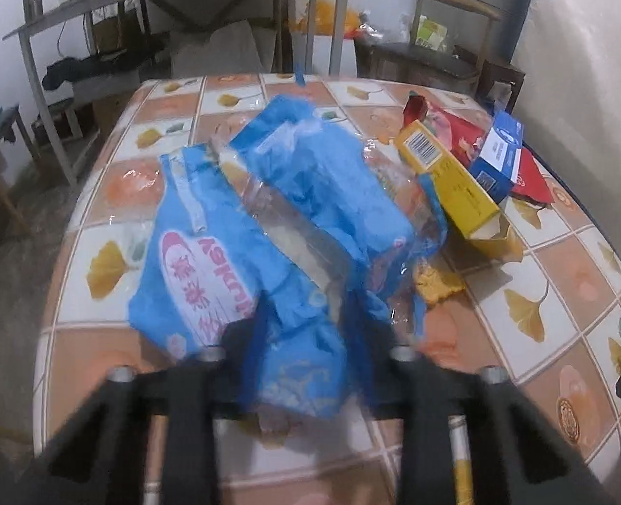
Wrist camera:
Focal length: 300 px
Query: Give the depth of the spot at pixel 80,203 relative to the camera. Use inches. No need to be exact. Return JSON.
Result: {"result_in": 9}
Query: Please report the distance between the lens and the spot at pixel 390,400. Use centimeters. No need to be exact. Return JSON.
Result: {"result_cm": 7}
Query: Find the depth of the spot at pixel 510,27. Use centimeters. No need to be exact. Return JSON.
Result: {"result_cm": 120}
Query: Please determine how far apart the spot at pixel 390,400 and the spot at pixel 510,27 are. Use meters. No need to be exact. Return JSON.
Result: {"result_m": 2.28}
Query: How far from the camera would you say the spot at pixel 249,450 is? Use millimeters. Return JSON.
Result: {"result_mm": 131}
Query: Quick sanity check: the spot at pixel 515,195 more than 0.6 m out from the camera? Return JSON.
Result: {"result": false}
